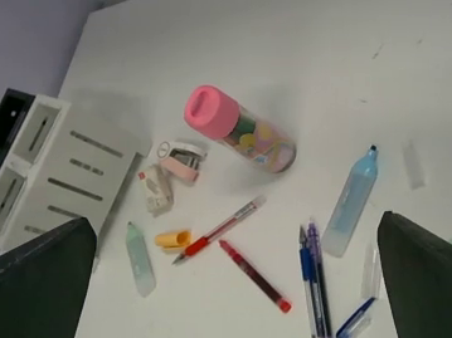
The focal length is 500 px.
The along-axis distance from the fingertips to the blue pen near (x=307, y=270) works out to 13 cm.
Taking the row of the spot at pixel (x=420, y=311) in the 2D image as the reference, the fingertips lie above it.
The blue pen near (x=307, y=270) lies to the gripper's right.
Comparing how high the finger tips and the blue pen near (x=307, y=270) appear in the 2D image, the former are higher.
